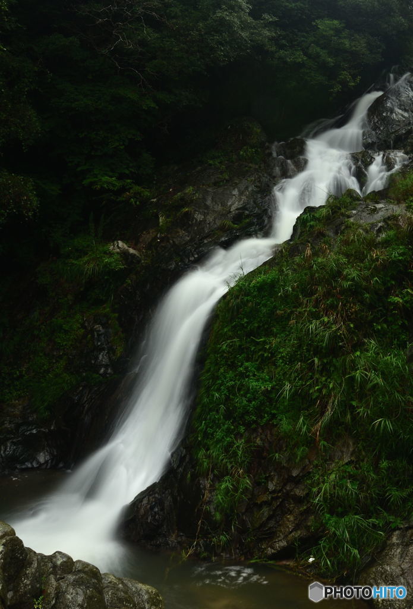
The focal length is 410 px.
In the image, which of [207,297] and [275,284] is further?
[207,297]

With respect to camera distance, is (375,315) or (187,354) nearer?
(375,315)

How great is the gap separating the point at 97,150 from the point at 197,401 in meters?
7.27

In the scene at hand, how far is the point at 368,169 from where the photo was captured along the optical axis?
9914 millimetres

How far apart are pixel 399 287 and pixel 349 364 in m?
1.27

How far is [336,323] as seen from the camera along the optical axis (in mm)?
4684

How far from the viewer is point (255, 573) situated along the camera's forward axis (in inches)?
147

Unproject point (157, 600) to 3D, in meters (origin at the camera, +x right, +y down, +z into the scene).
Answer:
(-0.38, 2.30, 3.21)

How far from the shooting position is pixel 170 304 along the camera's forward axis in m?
7.37

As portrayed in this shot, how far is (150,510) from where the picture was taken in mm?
4578

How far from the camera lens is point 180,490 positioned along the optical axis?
455cm

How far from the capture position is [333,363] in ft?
14.6

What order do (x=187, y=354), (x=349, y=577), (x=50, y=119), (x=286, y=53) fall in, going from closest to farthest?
(x=349, y=577)
(x=187, y=354)
(x=50, y=119)
(x=286, y=53)

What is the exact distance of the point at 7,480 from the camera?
6.43m

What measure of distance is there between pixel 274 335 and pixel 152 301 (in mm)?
3311

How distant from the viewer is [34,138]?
27.4ft

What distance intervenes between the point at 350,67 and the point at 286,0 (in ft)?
9.84

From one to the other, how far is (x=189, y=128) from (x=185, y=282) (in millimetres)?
6456

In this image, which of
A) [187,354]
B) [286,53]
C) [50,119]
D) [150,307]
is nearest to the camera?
[187,354]

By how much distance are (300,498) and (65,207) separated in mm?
8525

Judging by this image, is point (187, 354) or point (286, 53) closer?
point (187, 354)

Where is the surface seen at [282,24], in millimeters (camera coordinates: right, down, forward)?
(2469, -9094, 13367)

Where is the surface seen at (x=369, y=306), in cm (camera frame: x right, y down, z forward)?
(192, 2, 484)
